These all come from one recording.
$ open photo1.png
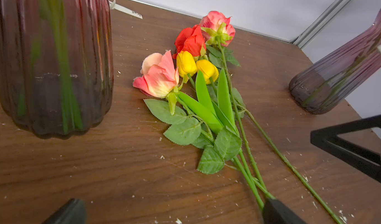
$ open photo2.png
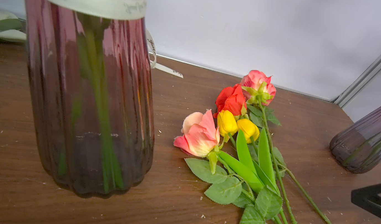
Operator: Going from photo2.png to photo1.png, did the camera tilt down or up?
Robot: Down.
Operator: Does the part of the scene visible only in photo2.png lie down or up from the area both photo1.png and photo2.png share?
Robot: Up.
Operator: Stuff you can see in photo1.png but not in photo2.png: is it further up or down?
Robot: Down.
